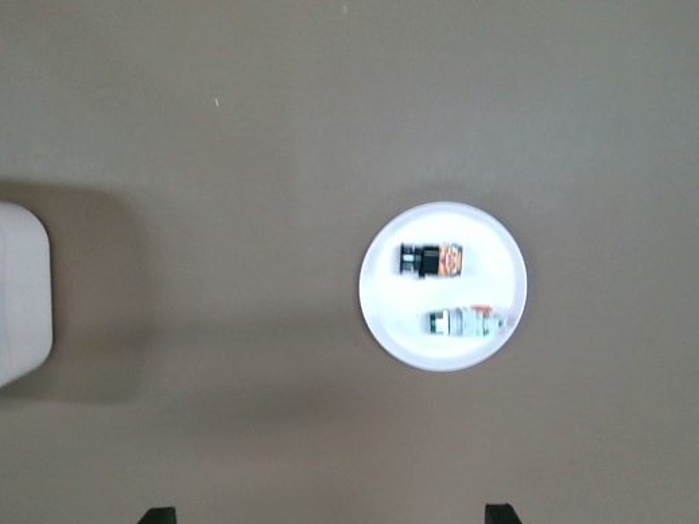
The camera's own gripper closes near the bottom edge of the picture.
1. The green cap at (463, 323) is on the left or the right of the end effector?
right
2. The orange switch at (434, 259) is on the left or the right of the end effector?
right
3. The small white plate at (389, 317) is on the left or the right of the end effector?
right
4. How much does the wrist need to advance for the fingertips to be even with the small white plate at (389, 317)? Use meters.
around 0.438m
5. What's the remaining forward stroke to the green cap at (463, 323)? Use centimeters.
around 40.1cm
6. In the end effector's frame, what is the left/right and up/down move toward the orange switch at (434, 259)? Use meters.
right: 0.092m, then up: 0.084m
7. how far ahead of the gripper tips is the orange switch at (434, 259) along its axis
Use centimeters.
around 42.9cm
